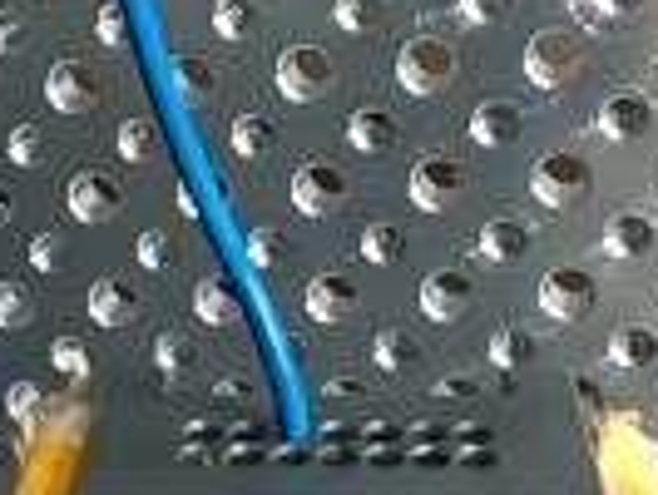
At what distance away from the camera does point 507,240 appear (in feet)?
0.814

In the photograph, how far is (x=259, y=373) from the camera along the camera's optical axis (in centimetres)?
26.5

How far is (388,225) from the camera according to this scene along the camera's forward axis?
9.78 inches

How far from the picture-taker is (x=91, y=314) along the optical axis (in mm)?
266

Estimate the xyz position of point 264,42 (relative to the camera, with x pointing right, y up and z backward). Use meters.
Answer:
(-0.010, 0.033, -0.240)

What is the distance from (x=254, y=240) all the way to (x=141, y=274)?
0.072 ft

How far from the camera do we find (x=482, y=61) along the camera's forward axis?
23.4 centimetres

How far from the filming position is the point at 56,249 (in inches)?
10.47

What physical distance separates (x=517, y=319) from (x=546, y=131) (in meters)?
0.034

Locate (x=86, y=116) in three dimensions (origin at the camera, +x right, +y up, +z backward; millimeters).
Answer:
(-41, 22, -251)

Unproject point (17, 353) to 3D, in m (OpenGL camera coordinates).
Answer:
(-0.057, -0.019, -0.272)

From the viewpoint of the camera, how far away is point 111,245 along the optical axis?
0.850ft

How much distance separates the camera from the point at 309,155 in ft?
0.807

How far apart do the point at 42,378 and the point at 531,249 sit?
0.308ft

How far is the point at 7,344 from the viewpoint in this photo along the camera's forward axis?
0.271m
